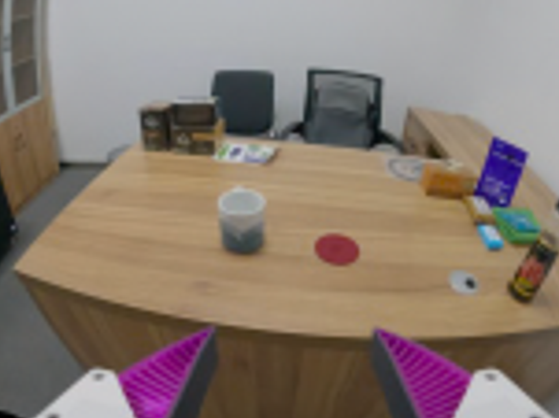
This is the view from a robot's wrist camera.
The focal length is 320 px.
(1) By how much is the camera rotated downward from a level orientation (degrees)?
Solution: 34 degrees
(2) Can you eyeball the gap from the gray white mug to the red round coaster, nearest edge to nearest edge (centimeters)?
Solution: 10.3cm
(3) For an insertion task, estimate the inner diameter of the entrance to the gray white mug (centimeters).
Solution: 8.4cm
